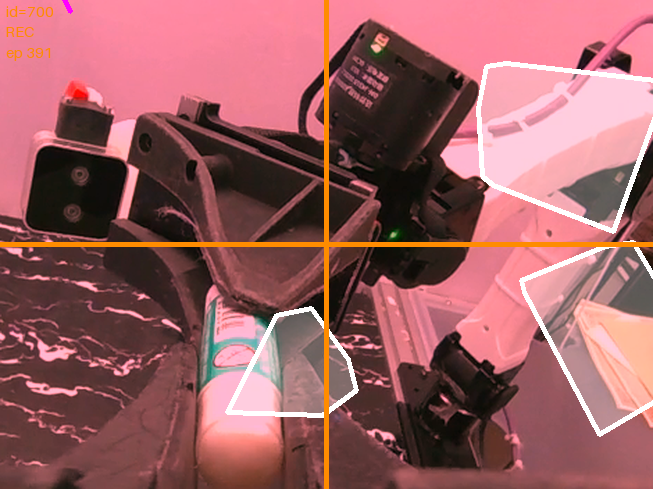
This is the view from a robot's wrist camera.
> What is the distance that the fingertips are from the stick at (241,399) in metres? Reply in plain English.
0.032m in a straight line.
